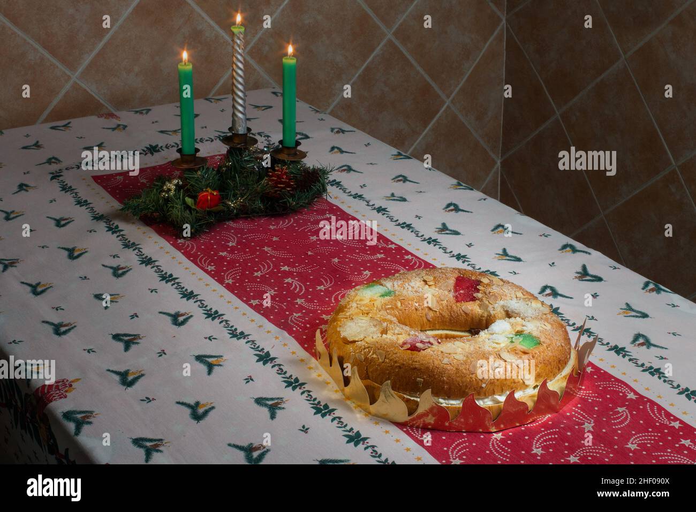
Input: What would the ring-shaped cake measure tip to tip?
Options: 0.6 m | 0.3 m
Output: 0.3 m
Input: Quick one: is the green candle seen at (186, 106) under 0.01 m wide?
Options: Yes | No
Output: No
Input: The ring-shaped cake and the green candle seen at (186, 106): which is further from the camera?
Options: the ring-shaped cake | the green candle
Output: the green candle
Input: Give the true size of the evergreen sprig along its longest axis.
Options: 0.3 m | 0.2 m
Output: 0.3 m
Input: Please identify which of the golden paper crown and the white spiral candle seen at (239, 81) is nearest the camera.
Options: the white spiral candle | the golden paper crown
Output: the golden paper crown
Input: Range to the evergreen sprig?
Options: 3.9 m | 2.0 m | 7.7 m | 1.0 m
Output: 2.0 m
